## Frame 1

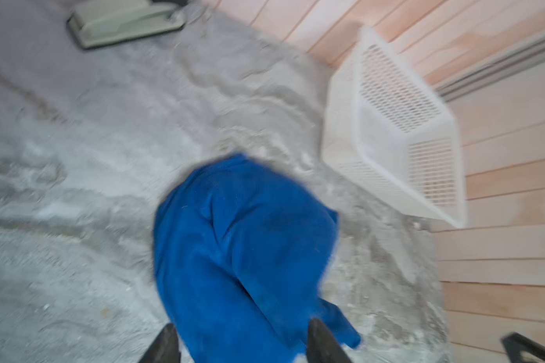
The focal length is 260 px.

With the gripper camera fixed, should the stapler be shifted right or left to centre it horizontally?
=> right
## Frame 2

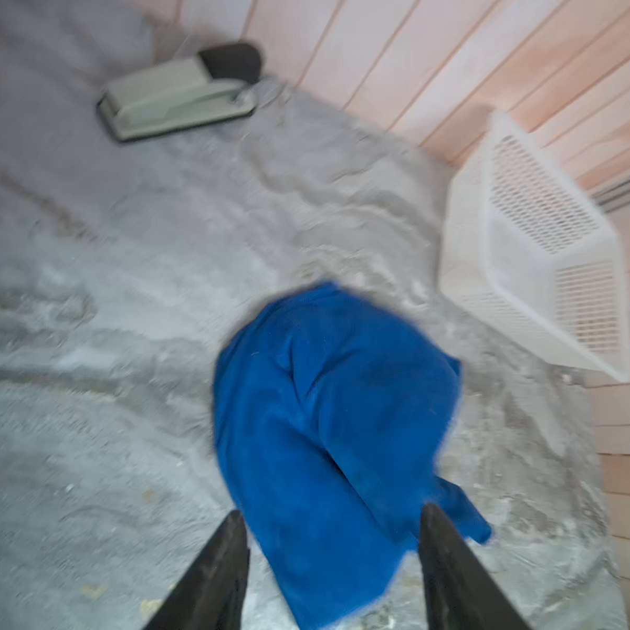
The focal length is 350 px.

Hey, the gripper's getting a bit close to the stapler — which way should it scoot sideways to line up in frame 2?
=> left
